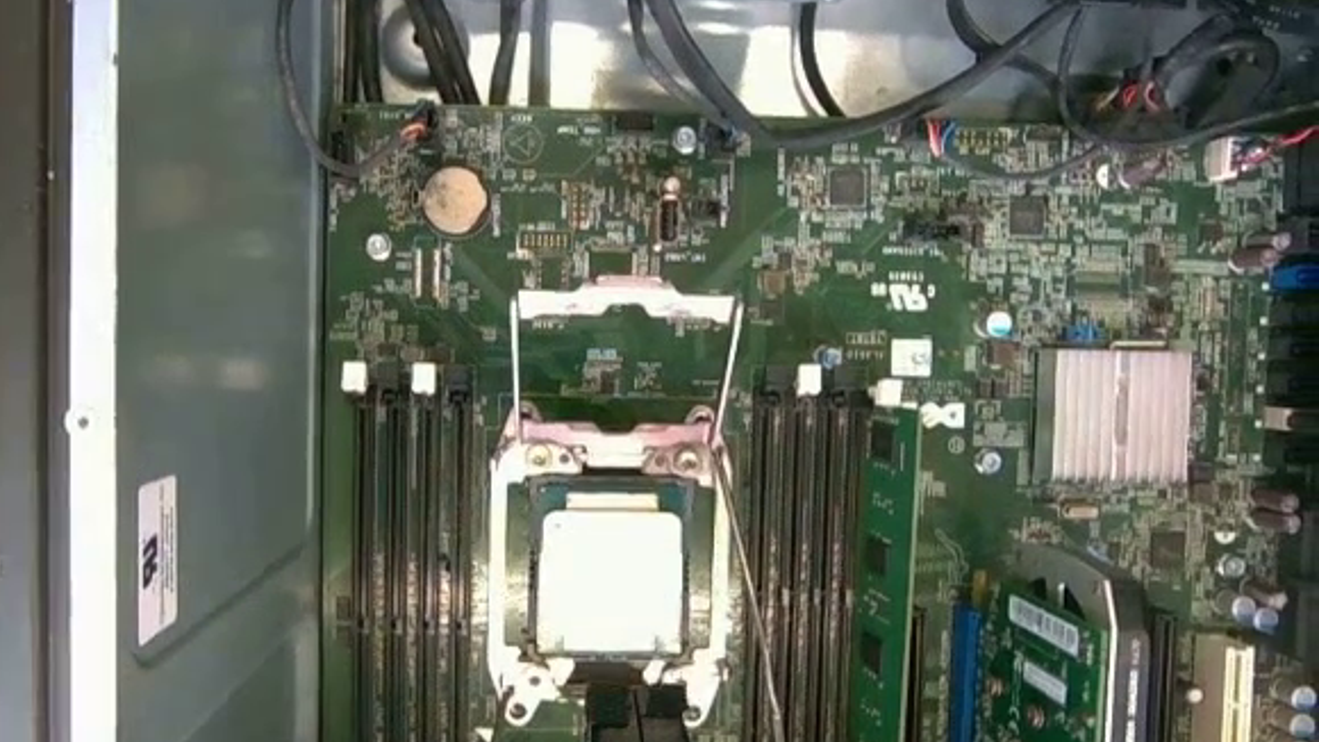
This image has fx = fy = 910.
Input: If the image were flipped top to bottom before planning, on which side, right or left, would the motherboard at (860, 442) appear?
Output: right
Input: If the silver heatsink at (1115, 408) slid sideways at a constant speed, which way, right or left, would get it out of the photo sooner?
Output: right
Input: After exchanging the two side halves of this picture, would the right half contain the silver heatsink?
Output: no
